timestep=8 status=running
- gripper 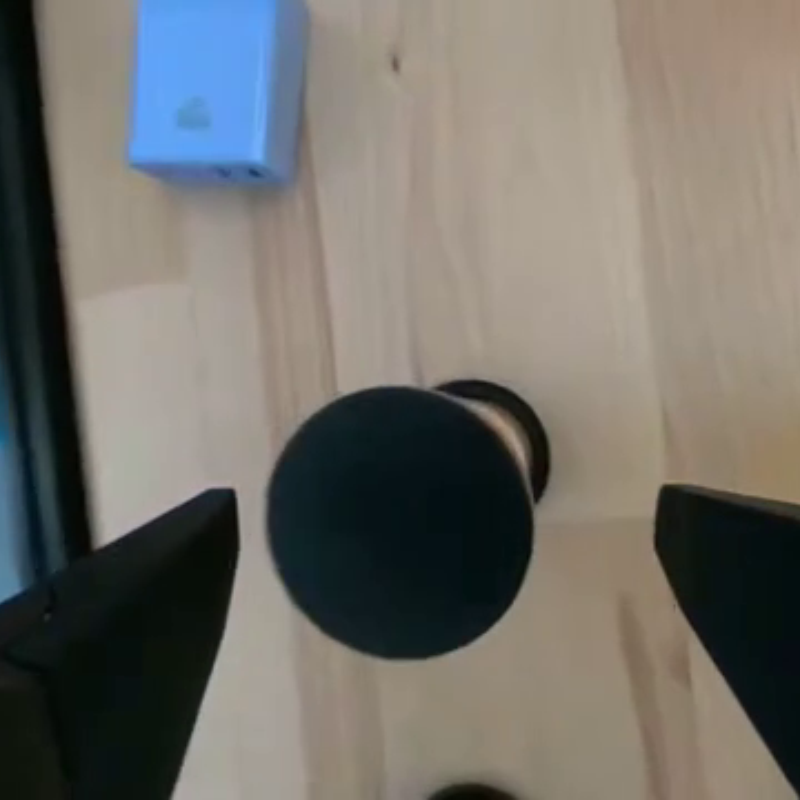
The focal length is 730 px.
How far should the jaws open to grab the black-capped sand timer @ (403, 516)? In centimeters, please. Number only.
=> 4.0
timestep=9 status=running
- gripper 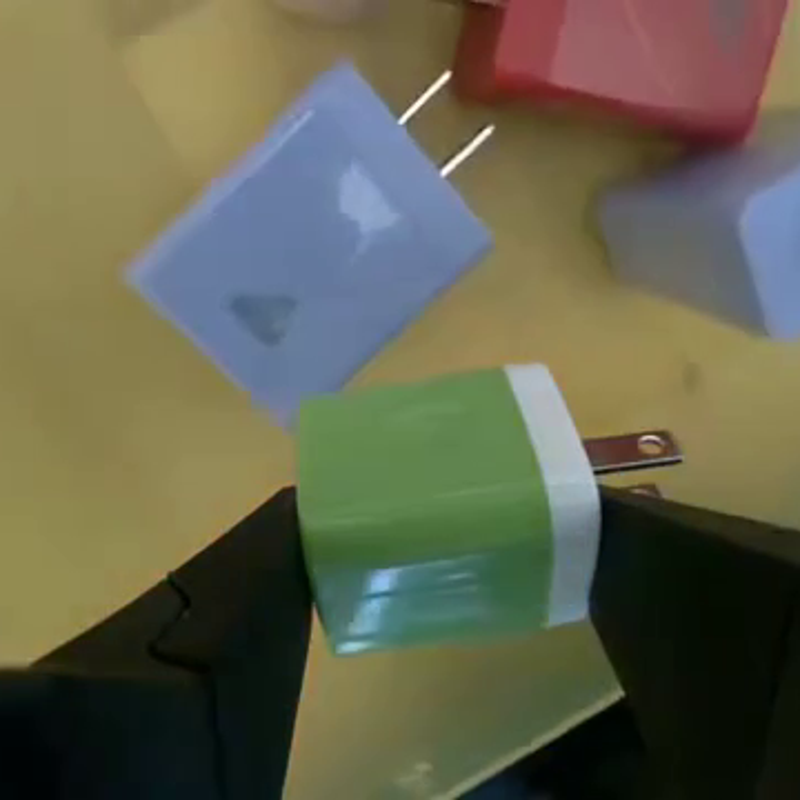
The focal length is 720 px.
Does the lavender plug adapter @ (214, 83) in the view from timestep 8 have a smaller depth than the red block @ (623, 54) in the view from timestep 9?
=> no
